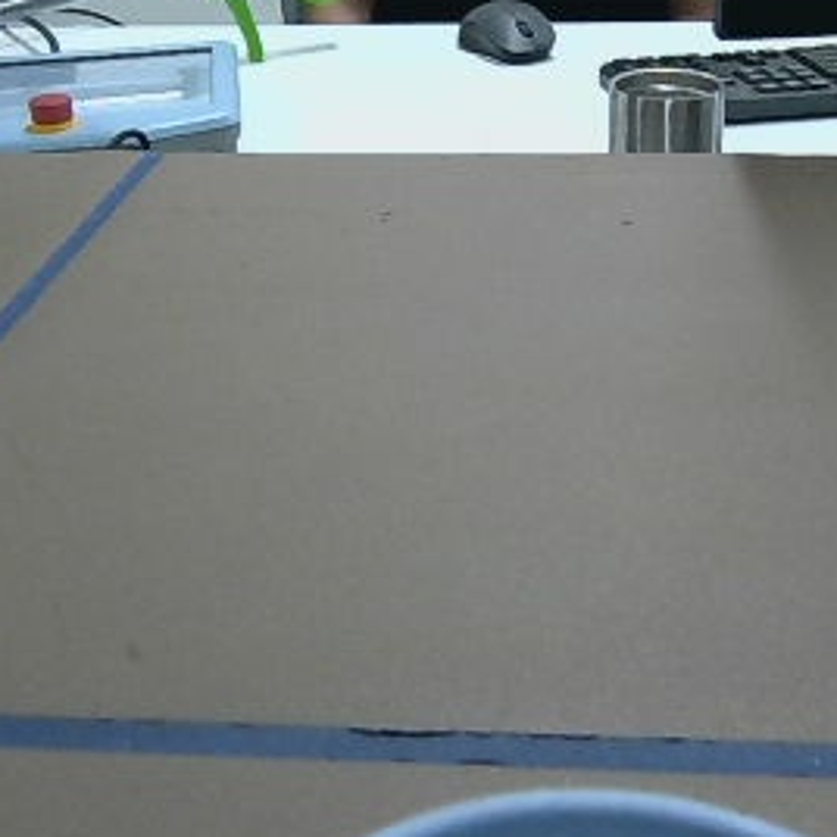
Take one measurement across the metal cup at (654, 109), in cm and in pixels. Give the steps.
Actual size ≈ 5.5 cm
Endpoints: (611, 111), (723, 107)
Size in pixels = sqrt((723 - 611)^2 + (111 - 107)^2) = 112 px
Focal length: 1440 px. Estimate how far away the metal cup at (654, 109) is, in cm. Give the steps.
Distance from the camera = focal length * actual size / size in pixels = 1440 * 5.5 / 112 = 70.7 cm
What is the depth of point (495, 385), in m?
0.467
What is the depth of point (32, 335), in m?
0.510
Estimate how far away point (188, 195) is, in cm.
64.3
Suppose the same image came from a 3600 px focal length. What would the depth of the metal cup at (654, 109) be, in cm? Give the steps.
Distance from the camera = focal length * actual size / size in pixels = 3600 * 5.5 / 112 = 176.8 cm
